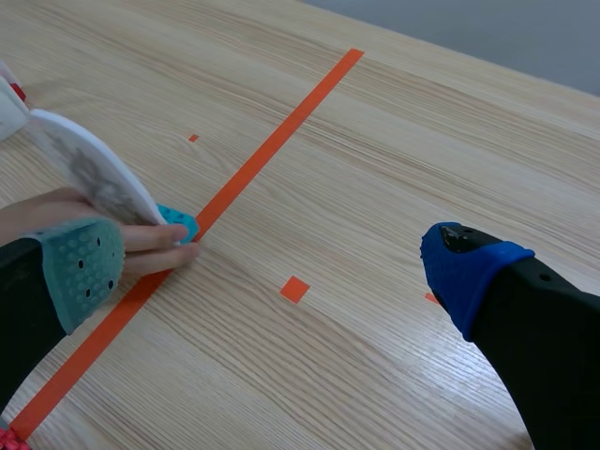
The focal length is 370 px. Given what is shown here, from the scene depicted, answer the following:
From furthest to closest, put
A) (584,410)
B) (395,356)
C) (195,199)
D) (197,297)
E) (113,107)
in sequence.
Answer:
(113,107) > (195,199) > (197,297) > (395,356) > (584,410)

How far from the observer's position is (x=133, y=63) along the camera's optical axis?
19.29 inches

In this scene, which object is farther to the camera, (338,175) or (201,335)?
(338,175)

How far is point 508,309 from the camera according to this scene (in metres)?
0.081

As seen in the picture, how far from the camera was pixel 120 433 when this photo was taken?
0.268m

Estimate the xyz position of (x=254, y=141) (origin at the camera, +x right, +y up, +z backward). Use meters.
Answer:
(-0.058, 0.092, -0.411)

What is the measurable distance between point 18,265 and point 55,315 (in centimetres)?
1.6

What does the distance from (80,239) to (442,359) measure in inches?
10.90

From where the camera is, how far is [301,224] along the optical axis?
1.160ft

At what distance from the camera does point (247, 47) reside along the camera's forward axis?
1.638 feet

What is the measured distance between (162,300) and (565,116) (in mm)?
471

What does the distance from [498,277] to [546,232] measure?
1.030 ft

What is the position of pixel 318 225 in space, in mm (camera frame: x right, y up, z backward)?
(12, -2, -353)

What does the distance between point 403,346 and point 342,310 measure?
5.6cm

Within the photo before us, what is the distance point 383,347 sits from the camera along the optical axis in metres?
0.294

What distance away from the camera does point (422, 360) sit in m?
0.288

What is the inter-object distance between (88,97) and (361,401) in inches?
18.40

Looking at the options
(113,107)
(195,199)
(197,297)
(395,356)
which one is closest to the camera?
(395,356)

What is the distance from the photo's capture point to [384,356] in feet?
0.952

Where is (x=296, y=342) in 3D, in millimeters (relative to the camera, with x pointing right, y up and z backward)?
(-8, -97, -298)

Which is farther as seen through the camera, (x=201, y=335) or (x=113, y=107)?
(x=113, y=107)

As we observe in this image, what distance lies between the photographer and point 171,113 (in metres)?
0.437

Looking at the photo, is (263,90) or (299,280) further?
(263,90)
